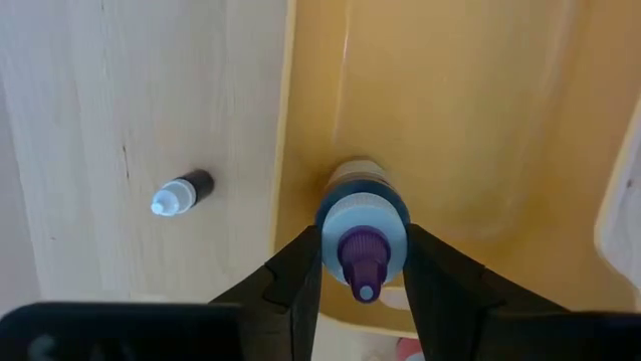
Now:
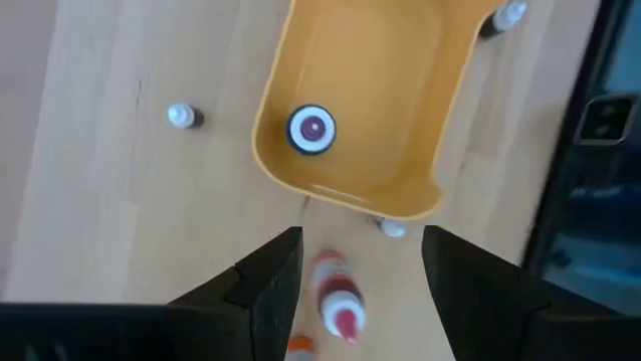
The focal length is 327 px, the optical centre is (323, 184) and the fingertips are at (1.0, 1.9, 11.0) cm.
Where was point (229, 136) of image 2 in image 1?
[252, 199]
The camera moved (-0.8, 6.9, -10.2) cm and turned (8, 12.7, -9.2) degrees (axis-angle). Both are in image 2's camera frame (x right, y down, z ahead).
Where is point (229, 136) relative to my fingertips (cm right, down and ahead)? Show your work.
In image 1: (252, 199)
Lens distortion: small
With the camera's turn undone = (252, 199) rotated by (-8, -12.7, 9.2) degrees = (164, 229)
Disparity in y = 229 − 136 = 93 px
Pixels from centre = 229 − 184 = 45 px
Depth = (focal length × move down − pixels from centre × move ahead) / disparity = (327 × 6.9 − 45 × (-10.2)) / 93 = (2256.3 − (-459)) / 93 = 2715.3 / 93 = 29.2 cm
Right of the camera = (x − centre x) × depth / focal length = (229 − 323) × 29.2 / 327 = -8.4 cm
Down from the camera = (y − centre y) × depth / focal length = (136 − 184) × 29.2 / 327 = -4.3 cm
From the fingertips = (right, down, depth) − fingertips = (-8.4, -4.3, 29.2) − (1.0, 1.9, 11.0) = (-9.4, -6.2, 18.2) cm
Between the fingers? no
